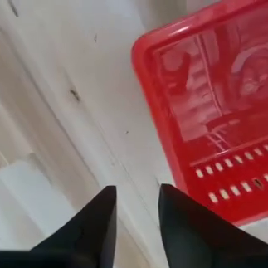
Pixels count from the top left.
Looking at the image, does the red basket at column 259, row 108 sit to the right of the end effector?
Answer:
Yes.
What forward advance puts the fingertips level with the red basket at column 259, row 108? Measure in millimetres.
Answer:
116 millimetres.
